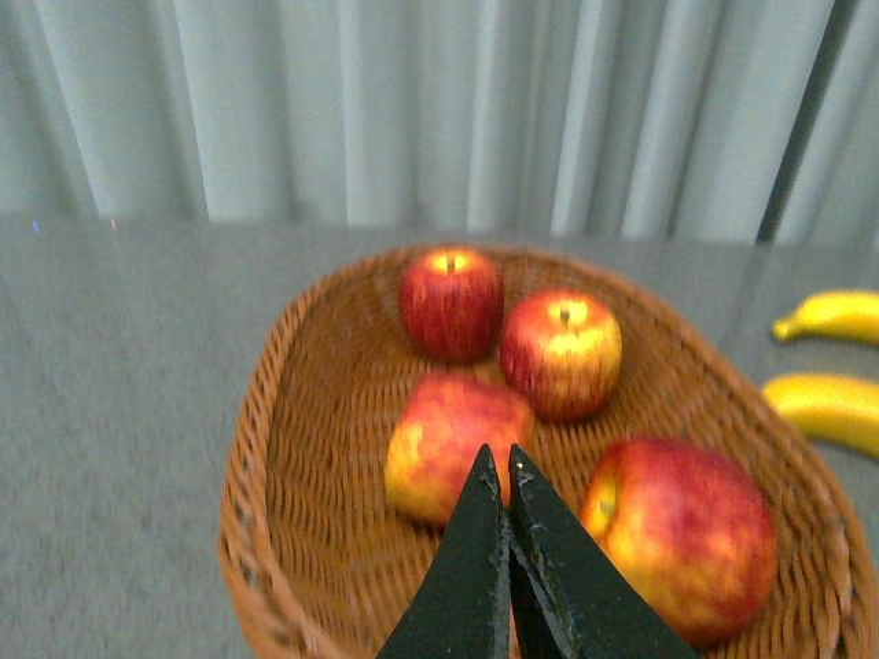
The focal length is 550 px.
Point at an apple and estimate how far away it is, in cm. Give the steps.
Pixel: (561, 352)
Opposite edges: (547, 421), (573, 292)
Size in pixels = sqrt((573 - 547)**2 + (421 - 292)**2) = 132 px
Actual size ~ 7.6 cm
Depth = focal length * actual size / size in pixels = 550 * 7.6 / 132 = 31.7 cm
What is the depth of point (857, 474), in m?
0.31
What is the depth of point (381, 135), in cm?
60.1
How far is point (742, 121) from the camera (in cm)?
58.6
